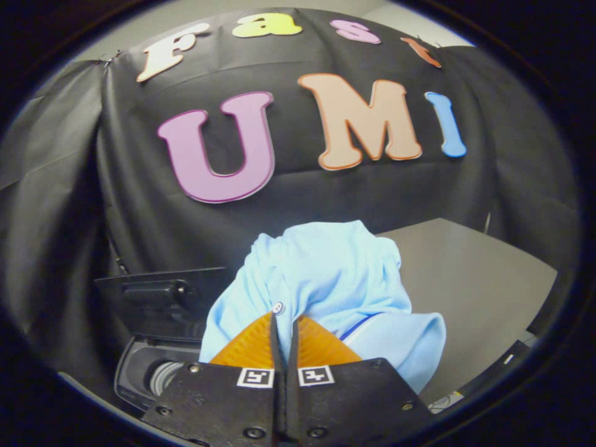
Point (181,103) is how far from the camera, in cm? I'd estimate 37.9cm.
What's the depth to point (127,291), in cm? 27.4cm, roughly.
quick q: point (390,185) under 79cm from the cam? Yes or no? yes
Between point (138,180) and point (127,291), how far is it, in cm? Somewhere around 35.2cm.
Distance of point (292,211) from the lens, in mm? It's roughly 508mm from the lens.
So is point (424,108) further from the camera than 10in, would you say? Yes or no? yes
